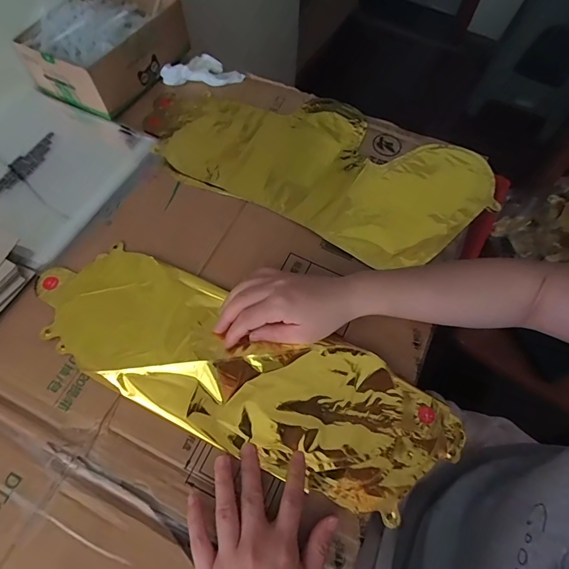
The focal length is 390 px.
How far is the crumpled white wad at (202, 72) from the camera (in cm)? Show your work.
Endpoints: (160, 74), (245, 75)
Actual size: about 11.9 cm
Apparent size = sqrt((245 - 160)^2 + (75 - 74)^2) = 85 px
Depth = focal length * actual size / apparent size = 390 * 11.9 / 85 = 54.6 cm
